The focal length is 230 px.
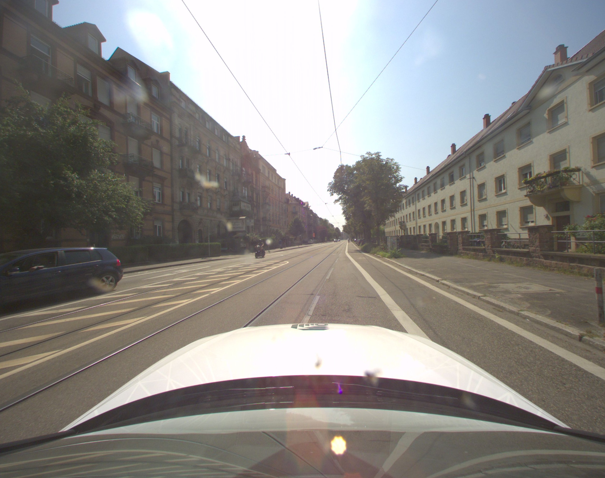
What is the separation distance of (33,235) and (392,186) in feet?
82.8

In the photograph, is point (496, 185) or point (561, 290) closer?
point (561, 290)

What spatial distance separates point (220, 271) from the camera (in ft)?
39.0

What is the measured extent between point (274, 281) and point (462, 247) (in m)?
12.5

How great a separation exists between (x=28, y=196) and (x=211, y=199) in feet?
72.4

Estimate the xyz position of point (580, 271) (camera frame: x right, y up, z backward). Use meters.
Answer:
(8.43, -1.02, -6.96)

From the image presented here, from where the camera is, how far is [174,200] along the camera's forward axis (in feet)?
82.1

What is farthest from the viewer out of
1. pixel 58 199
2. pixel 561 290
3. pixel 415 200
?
pixel 415 200

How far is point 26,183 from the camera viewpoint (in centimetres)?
950

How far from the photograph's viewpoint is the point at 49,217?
36.8 feet

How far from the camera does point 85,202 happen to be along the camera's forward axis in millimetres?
10892

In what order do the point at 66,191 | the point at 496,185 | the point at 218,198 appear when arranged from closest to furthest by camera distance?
the point at 66,191, the point at 496,185, the point at 218,198

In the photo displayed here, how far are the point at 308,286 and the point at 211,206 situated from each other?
2924cm

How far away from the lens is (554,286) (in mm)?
5881

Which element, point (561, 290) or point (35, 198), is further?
point (35, 198)

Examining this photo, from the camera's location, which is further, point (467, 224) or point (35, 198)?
point (467, 224)

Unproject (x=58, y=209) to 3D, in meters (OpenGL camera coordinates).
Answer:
(-11.26, 1.28, -10.25)

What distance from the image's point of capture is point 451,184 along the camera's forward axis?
28.7 m

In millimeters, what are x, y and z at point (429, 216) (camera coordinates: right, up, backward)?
(19980, 3470, -36830)

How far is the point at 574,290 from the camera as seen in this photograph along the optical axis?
5.38 meters

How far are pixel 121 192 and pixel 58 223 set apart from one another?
2826 millimetres

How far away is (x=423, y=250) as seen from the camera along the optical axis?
21347 millimetres

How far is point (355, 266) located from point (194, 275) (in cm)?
810
